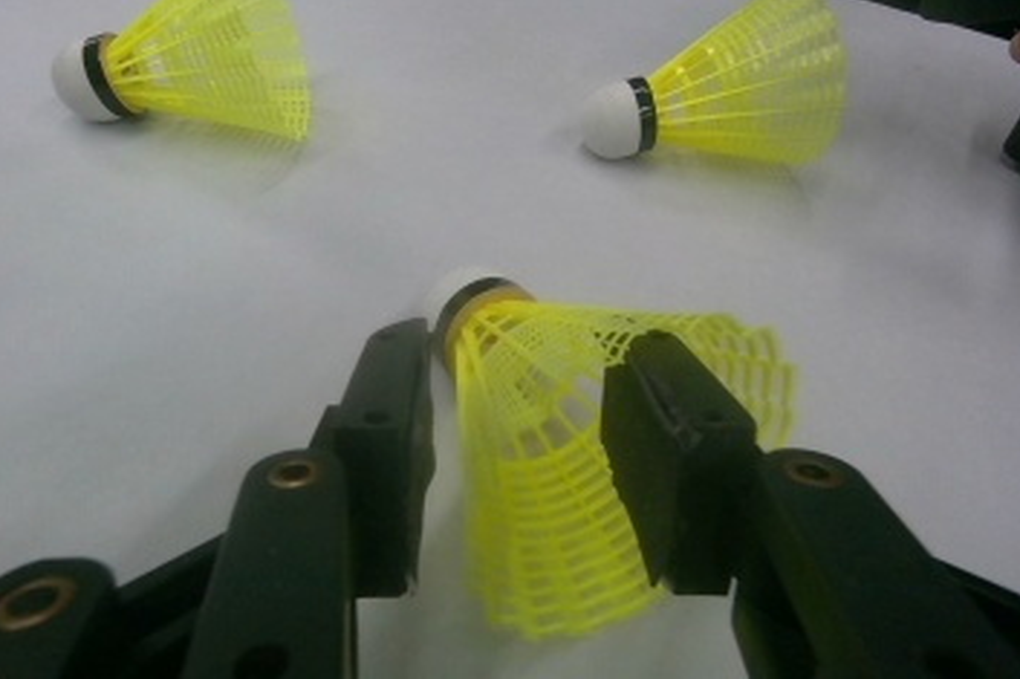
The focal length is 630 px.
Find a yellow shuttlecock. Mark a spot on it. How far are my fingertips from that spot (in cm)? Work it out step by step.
Where the fingertips would meet: at (510, 374), depth ≈ 11.4 cm
Yellow shuttlecock: at (203, 62), depth ≈ 20.0 cm
Ahead = object depth − fingertip depth = 20.0 − 11.4 = 8.6 cm
Right of the fingertips ≈ -9.1 cm
Down from the fingertips ≈ -9.4 cm
Straight-line distance = √(ahead² + right² + down²) = √(8.6² + (-9.1)² + (-9.4)²) = 15.7 cm
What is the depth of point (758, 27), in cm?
21.0
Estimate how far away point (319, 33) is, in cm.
28.8
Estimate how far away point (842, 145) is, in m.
0.258
